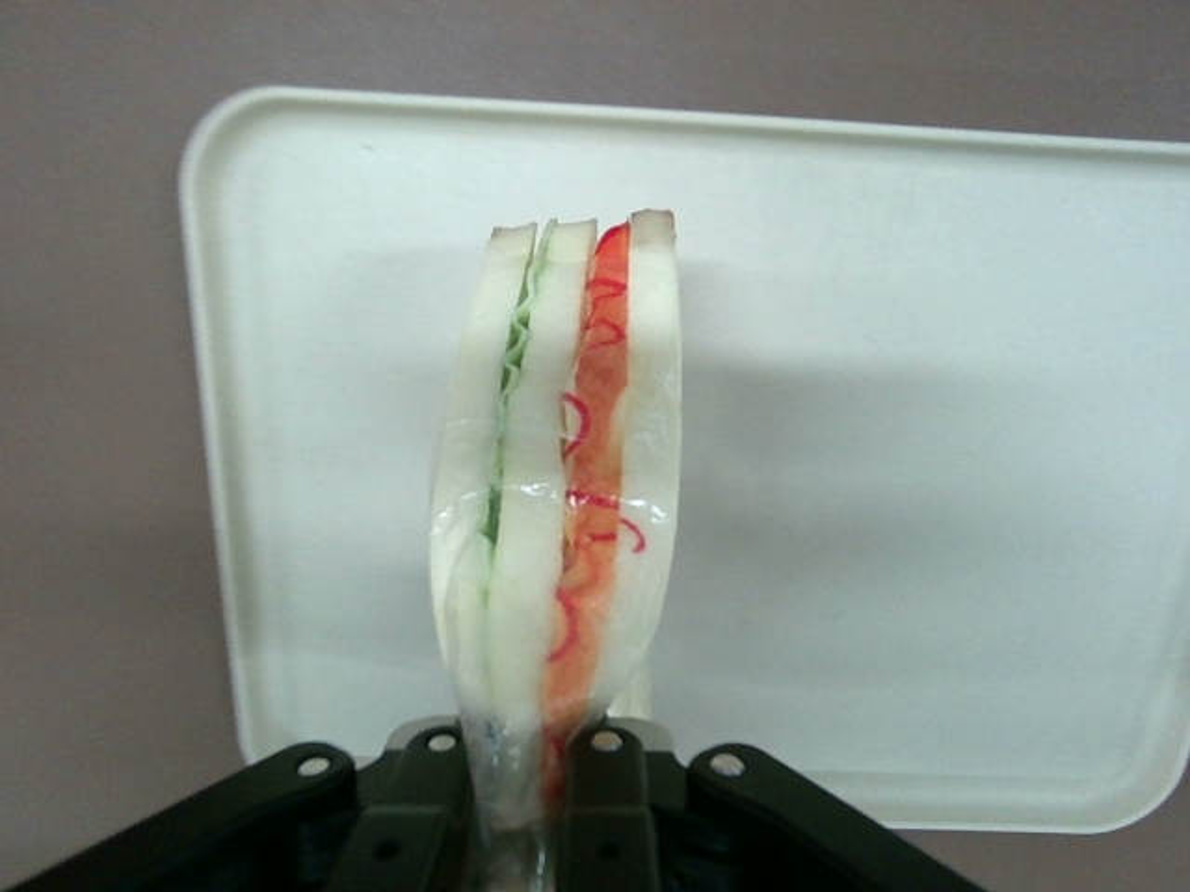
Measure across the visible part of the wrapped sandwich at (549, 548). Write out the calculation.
Actual span ~ 4.4 cm
Edge pixels: (429, 543), (673, 555)
Apparent span = sqrt((673 - 429)**2 + (555 - 543)**2) = 244 px
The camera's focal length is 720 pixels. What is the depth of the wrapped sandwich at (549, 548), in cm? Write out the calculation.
Distance from the camera = focal length * actual span / apparent span = 720 * 4.4 / 244 = 13.0 cm
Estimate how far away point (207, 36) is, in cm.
22.1
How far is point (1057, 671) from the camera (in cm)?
28.9
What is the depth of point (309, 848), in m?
0.10
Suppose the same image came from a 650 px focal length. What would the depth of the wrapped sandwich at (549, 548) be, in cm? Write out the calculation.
Distance from the camera = focal length * actual span / apparent span = 650 * 4.4 / 244 = 11.7 cm
